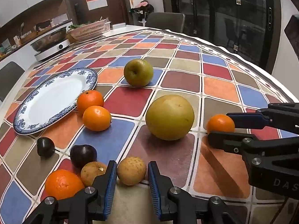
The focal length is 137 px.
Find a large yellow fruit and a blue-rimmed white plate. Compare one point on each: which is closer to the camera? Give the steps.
Large yellow fruit: pixel (169, 117), depth ≈ 11.8 cm
Blue-rimmed white plate: pixel (45, 104), depth ≈ 24.7 cm
Depths: 11.8 < 24.7
Closer to the camera: large yellow fruit
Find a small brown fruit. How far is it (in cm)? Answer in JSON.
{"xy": [132, 174], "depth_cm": 10.9}
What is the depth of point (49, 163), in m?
0.153
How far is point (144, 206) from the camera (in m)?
0.109
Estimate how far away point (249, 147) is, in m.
0.073
